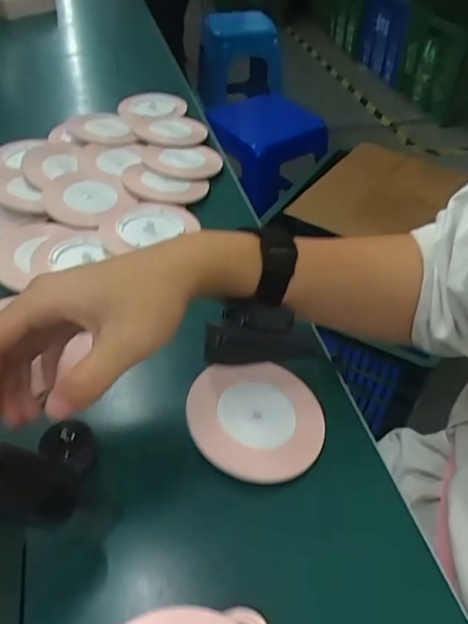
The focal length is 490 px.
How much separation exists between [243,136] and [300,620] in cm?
128.8

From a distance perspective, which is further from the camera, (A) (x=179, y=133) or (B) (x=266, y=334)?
(A) (x=179, y=133)

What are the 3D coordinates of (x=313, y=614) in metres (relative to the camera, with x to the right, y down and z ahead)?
(0.046, 0.176, 0.288)

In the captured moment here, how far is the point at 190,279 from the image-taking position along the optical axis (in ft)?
0.960

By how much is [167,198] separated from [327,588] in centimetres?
41.3

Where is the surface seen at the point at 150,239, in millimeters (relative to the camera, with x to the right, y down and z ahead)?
(-84, -72, 494)

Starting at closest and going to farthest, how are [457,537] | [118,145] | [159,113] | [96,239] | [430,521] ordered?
[457,537], [430,521], [96,239], [118,145], [159,113]

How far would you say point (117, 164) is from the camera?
0.600 m

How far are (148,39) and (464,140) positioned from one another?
1552mm

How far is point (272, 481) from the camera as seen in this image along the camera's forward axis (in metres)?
0.334

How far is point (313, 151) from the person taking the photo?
1.287 m

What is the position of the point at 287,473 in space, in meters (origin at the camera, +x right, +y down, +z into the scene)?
(0.037, 0.110, 0.338)

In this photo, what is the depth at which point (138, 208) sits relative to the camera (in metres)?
0.535

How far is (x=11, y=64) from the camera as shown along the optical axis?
1.172 meters

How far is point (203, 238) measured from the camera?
313 millimetres

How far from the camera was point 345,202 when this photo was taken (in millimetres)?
1148

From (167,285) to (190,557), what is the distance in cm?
17.2

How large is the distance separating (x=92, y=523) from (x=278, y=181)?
4.186 feet

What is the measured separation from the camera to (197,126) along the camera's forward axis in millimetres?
680

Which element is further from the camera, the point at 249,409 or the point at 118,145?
the point at 118,145

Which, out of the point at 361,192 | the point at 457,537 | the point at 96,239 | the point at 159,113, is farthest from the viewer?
the point at 361,192

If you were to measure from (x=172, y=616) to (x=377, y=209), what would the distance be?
1.078 m
